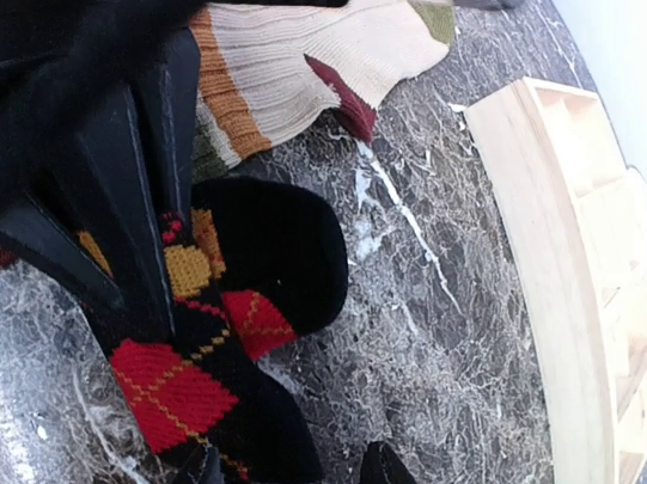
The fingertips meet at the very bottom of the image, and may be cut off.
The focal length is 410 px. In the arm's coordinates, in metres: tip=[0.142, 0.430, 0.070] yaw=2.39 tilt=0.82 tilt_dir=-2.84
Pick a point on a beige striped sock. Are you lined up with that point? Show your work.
Beige striped sock: pixel (300, 59)
Going straight down, the gripper lands at: (262, 467)
Gap right in the picture ≈ 0.026 m
Gap up in the picture ≈ 0.171 m
Picture right, in the arm's axes = (cos(yaw), sin(yaw)) = (cos(2.39), sin(2.39)) = (-0.731, 0.683)
Picture up, in the arm's axes = (-sin(yaw), cos(yaw)) = (-0.683, -0.731)
Move = gap right × picture right + gap up × picture up = 0.026 × (-0.731, 0.683) + 0.171 × (-0.683, -0.731) = (-0.136, -0.107) m
New position = tip + move = (0.142, 0.430) + (-0.136, -0.107) = (0.006, 0.323) m
Length of the move = √((-0.136)² + (-0.107)²) = 0.173 m
Lined up (within 0.02 m)? 0.173 ≥ 0.02, so no
